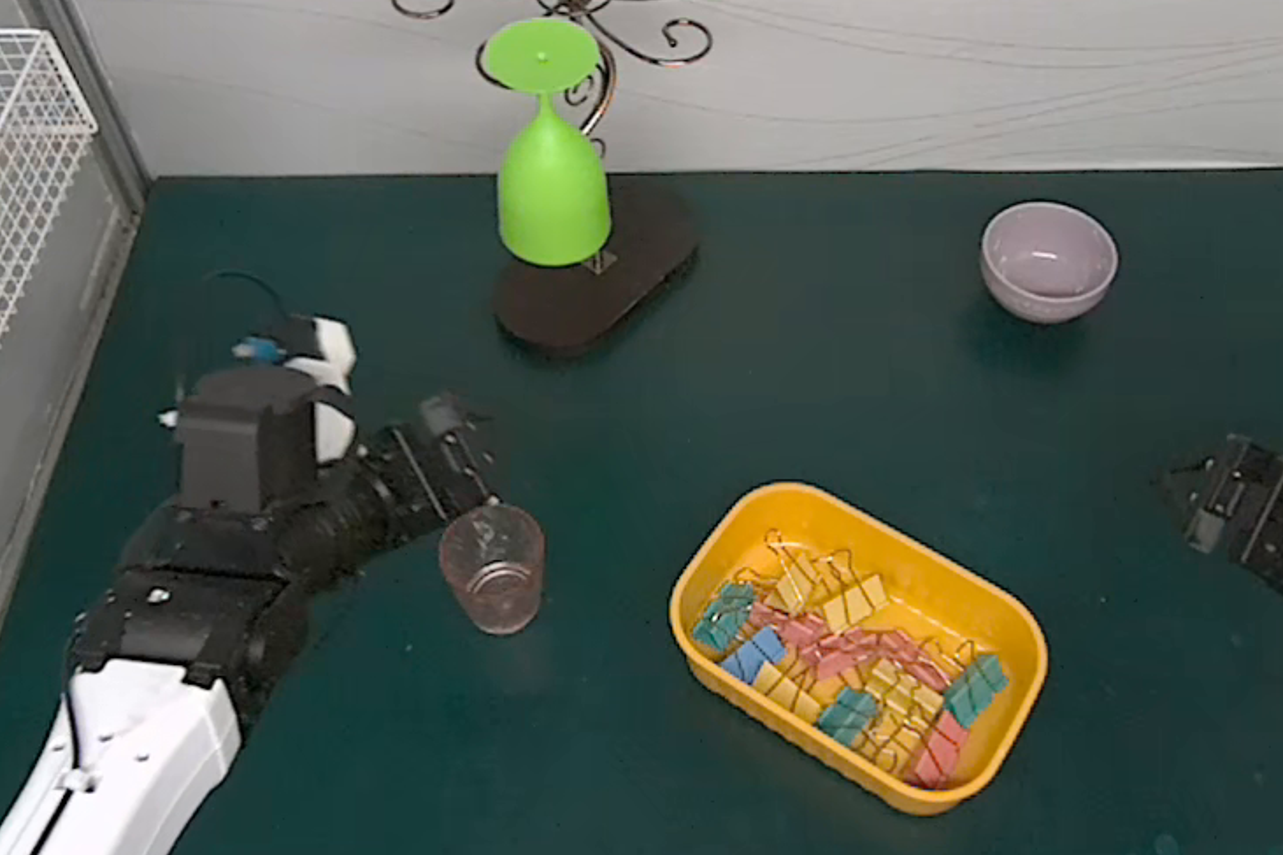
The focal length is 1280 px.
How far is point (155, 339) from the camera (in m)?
1.130
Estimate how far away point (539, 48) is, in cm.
85.6
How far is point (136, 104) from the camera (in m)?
1.178
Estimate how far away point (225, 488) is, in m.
0.597
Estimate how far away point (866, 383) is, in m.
1.136
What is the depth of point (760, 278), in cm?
115.7
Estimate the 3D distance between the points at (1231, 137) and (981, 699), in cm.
64.3
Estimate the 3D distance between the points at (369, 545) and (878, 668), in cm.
38.6
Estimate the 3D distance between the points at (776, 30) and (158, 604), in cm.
75.6
